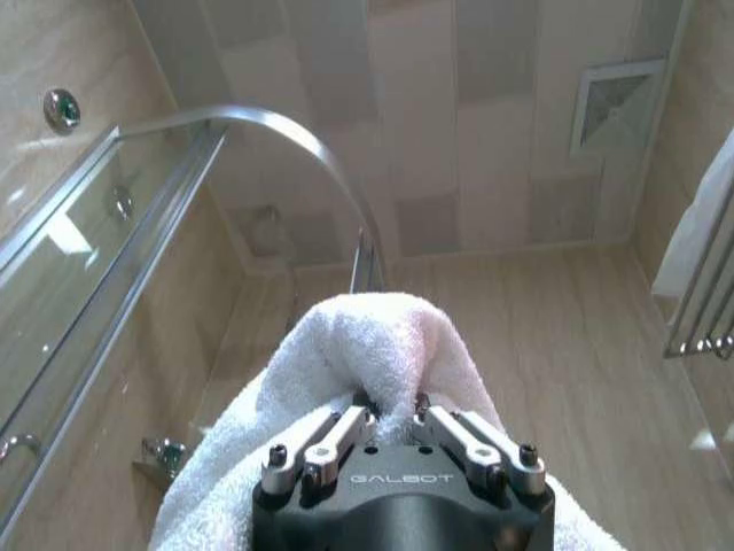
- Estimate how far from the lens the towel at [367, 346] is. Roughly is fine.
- About 21 cm from the camera.
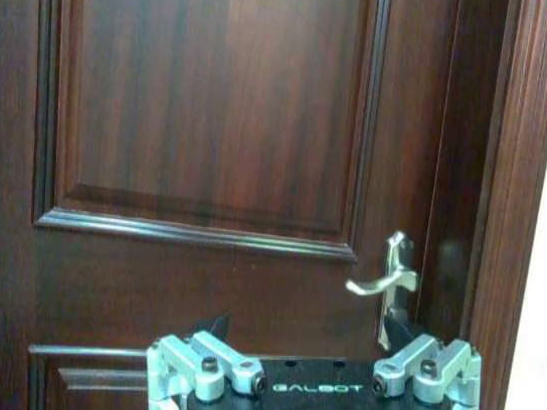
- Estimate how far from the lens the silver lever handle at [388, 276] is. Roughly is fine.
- About 48 cm from the camera.
